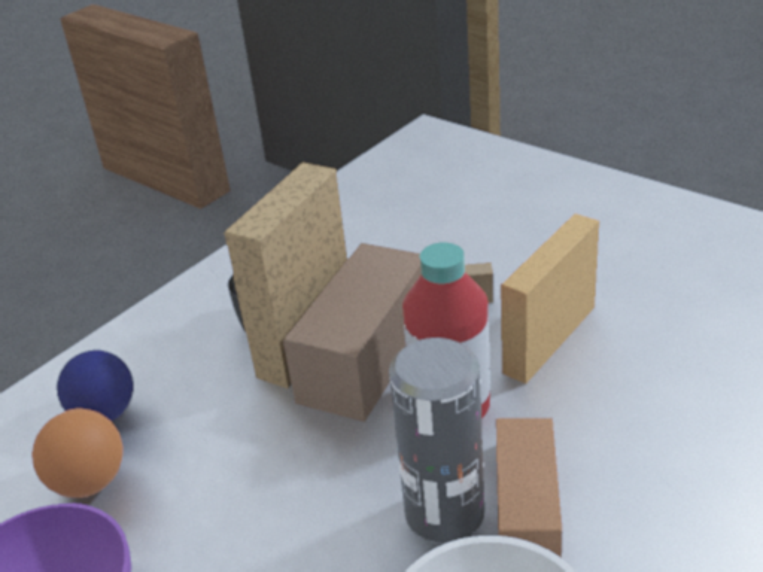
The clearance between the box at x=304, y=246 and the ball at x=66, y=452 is 11.9 cm.
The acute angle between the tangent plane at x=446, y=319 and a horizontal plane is 58 deg.
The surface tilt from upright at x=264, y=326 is 0 deg.
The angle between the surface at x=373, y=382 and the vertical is 0 deg.
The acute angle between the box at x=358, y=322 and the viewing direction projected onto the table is 28 deg.
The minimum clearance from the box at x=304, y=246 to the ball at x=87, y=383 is 9.1 cm.
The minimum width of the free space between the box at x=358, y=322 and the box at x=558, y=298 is 7.8 cm.
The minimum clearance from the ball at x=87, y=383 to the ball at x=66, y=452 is 1.3 cm.
